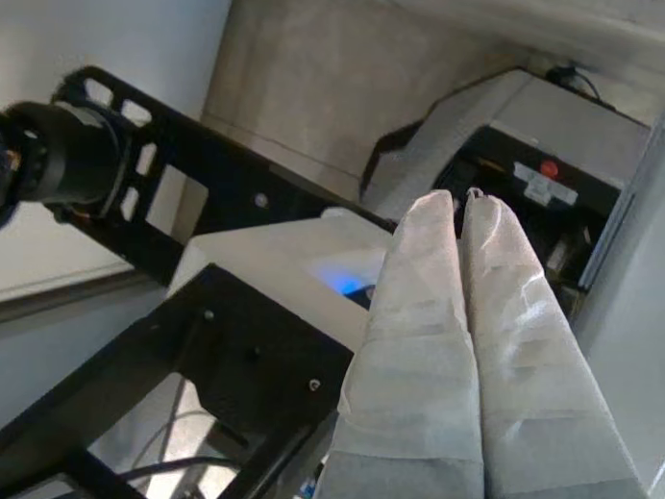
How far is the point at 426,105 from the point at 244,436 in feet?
3.316

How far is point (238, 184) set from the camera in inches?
21.11

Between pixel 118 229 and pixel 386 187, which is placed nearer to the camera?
pixel 118 229

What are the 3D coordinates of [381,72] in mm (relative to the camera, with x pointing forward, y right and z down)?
(1219, 97, -348)

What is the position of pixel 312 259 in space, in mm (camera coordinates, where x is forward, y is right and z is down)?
(338, -10, 5)

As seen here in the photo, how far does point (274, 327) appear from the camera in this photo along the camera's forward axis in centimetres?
26.6

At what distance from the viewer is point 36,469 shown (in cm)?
23.4

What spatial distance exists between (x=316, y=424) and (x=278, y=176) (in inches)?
12.17

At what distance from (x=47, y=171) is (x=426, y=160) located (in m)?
0.618

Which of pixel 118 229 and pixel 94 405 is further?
pixel 118 229

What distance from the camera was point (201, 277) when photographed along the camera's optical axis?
279 mm

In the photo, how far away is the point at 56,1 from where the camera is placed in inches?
36.86

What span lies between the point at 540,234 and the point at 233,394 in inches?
30.58

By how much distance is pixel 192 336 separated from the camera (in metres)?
0.275

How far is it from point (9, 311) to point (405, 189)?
2.535 feet

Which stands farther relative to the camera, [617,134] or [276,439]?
[617,134]

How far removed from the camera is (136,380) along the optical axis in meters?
0.265

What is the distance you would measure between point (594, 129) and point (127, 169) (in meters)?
0.675

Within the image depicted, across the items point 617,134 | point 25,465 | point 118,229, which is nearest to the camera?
point 25,465

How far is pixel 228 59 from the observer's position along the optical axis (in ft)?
4.533

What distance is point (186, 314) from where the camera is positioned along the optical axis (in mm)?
274

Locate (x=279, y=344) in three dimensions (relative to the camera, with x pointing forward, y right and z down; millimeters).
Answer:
(263, -22, 40)

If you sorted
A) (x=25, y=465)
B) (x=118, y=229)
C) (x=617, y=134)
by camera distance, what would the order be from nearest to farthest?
(x=25, y=465)
(x=118, y=229)
(x=617, y=134)
